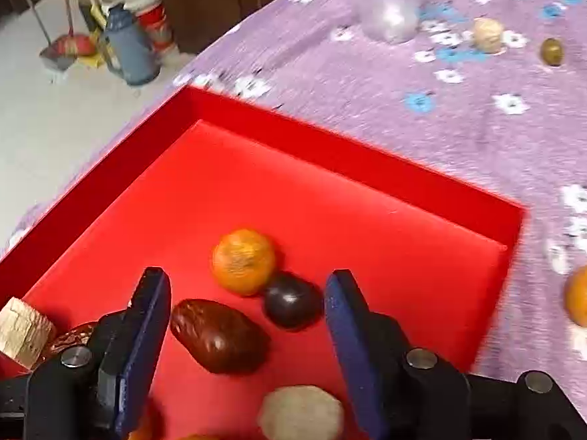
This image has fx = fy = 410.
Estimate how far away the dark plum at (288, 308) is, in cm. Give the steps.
Actual size ≈ 2.5 cm
Opposite edges: (276, 325), (309, 282)
Apparent size = √((309 - 276)² + (325 - 282)²) = 54 px
Depth = focal length · actual size / apparent size = 410 · 2.5 / 54 = 19.0 cm
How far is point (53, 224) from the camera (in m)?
0.232
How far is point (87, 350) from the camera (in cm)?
7.8
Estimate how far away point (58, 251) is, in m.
0.240
